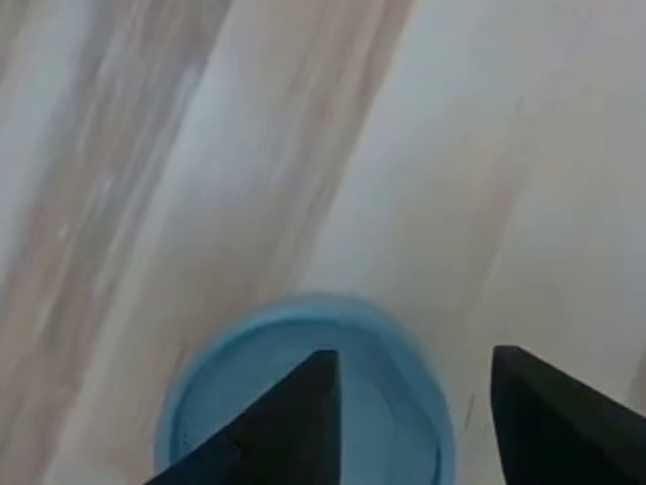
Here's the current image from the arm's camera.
Query: 20 inches — is the surface at (213, 98) closer than that to the camera? (Y/N)
Result: Y
Query: Can you measure the surface at (26, 253) to the blue-topped can seen at (386, 428) (inches)? Just the number.
Result: 4.7
Query: Camera-to-blue-topped can seen at (386, 428) range (inches)? Just the number.
Result: 6.9
